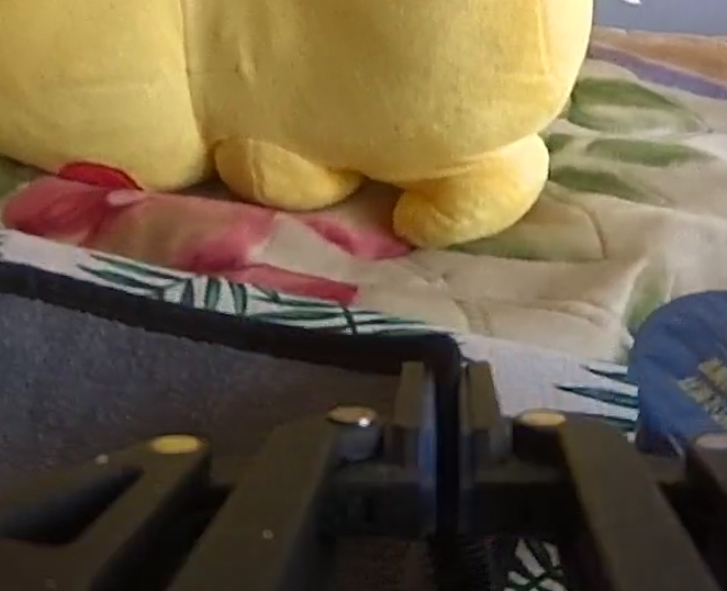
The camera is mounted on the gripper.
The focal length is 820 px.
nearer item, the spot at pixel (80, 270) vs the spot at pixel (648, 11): spot at pixel (80, 270)
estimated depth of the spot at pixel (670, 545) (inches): 2.6
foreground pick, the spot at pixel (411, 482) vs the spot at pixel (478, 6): spot at pixel (411, 482)
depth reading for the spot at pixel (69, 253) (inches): 12.4
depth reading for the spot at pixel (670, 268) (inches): 13.3
